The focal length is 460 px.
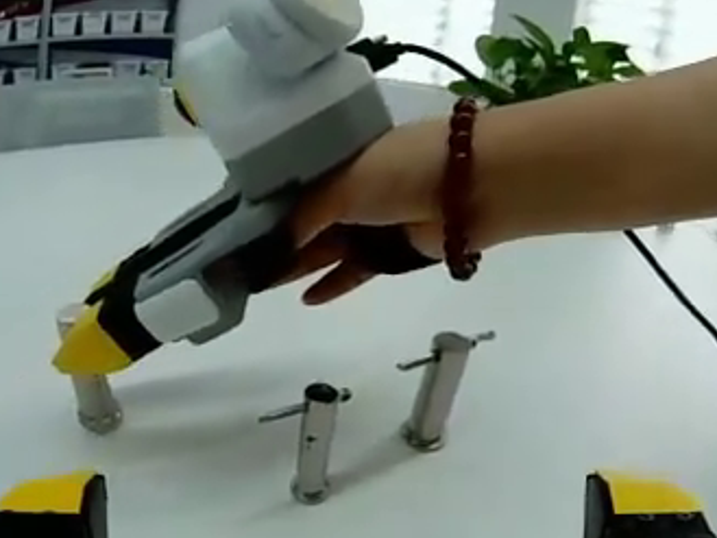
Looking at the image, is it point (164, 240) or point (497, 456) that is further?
point (497, 456)

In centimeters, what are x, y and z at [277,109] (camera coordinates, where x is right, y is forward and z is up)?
(-2.7, 14.8, 5.4)

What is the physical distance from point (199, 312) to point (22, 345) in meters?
0.193

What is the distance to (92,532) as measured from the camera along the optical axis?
7.6 centimetres

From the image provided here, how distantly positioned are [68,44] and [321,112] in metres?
5.188

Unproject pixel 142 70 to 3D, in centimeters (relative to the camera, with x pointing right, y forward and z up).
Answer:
(-232.6, 430.6, 218.3)

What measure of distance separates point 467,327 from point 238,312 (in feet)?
0.747

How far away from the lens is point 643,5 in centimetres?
184.2

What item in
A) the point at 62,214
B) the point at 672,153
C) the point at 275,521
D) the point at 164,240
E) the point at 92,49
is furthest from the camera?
the point at 92,49

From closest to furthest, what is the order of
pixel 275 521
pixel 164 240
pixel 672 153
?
pixel 672 153
pixel 275 521
pixel 164 240

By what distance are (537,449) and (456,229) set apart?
0.515 feet

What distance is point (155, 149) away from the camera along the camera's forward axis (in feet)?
2.815

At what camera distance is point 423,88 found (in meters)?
3.344

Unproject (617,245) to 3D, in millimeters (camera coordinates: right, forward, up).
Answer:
(425, 671, 41)

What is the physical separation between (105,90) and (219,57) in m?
1.001

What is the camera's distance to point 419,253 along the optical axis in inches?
7.91

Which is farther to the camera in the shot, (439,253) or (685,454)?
(685,454)

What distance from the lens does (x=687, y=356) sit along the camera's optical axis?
1.189ft

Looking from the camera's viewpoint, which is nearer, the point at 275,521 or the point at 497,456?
the point at 275,521

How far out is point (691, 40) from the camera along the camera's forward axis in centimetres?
167.5

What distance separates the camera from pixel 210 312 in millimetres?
165

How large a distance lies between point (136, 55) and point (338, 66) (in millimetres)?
5187

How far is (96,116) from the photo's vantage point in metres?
0.912
